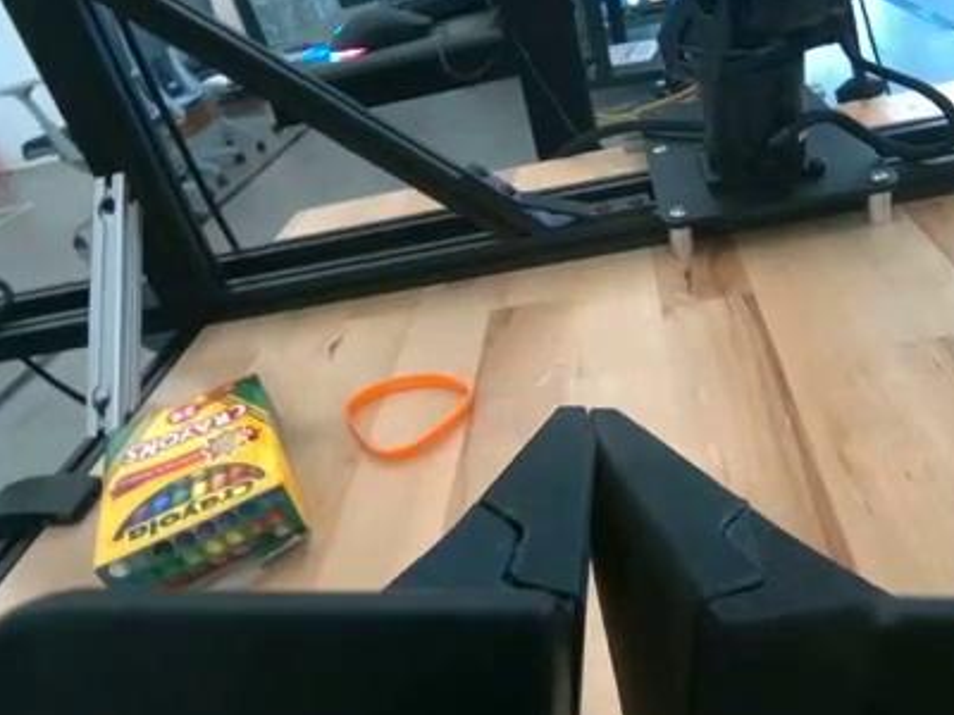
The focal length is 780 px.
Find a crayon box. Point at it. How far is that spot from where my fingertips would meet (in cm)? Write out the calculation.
Where the fingertips would meet: pixel (599, 436), depth ≈ 10.9 cm
Crayon box: pixel (201, 513), depth ≈ 28.9 cm
Ahead = object depth - fingertip depth = 28.9 - 10.9 = 18.0 cm
Right of the fingertips ≈ -13.2 cm
Down from the fingertips ≈ 6.0 cm
Total distance = √(ahead² + right² + down²) = √(18.0² + (-13.2)² + 6.0²) = 23.1 cm
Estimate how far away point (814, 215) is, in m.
0.43
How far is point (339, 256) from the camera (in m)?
0.52
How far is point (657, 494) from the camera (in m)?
0.08
